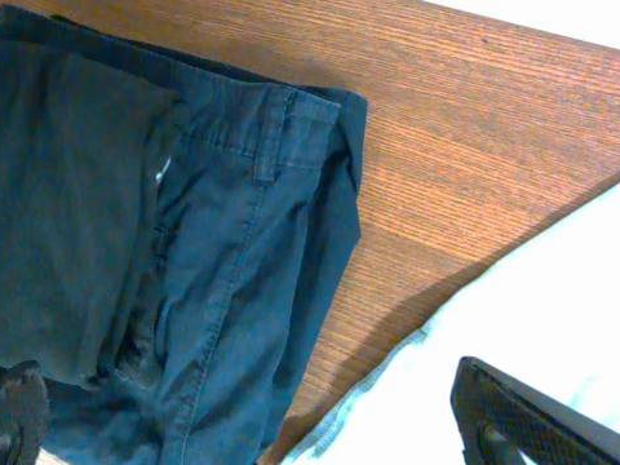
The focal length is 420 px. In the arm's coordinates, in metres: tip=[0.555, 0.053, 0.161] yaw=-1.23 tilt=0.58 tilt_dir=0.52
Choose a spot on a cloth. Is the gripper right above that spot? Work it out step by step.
Cloth: pixel (557, 317)
Going straight down, the gripper lands at: (279, 325)
Error right in the picture ≈ 0.157 m
Error up in the picture ≈ 0.004 m
Picture right, in the arm's axes = (cos(yaw), sin(yaw)) = (cos(-1.23), sin(-1.23)) = (0.334, -0.942)
Picture up, in the arm's axes = (-sin(yaw), cos(yaw)) = (0.942, 0.334)
Move = error right × picture right + error up × picture up = 0.157 × (0.334, -0.942) + 0.004 × (0.942, 0.334) = (0.056, -0.147) m
New position = tip + move = (0.555, 0.053) + (0.056, -0.147) = (0.611, -0.094) m
Distance to move = √(0.056² + (-0.147)²) = 0.157 m
Lined up (within 0.02 m)? 0.157 ≥ 0.02, so no
